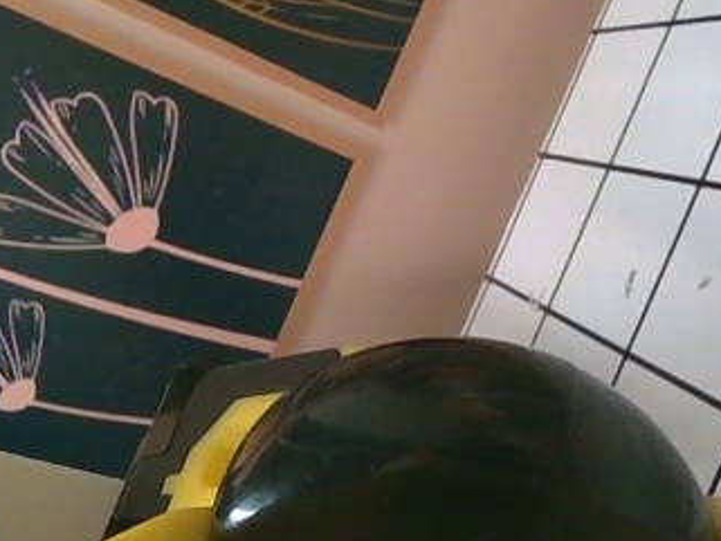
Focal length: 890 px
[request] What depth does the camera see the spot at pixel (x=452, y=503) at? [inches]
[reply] Approximately 3 inches.
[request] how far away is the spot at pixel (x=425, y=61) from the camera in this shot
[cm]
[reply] Approximately 70 centimetres.
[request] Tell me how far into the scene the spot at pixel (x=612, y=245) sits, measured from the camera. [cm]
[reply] Approximately 52 centimetres.
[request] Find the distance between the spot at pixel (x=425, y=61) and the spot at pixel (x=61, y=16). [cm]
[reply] Approximately 27 centimetres.
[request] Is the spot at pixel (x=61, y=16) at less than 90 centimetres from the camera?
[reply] Yep.
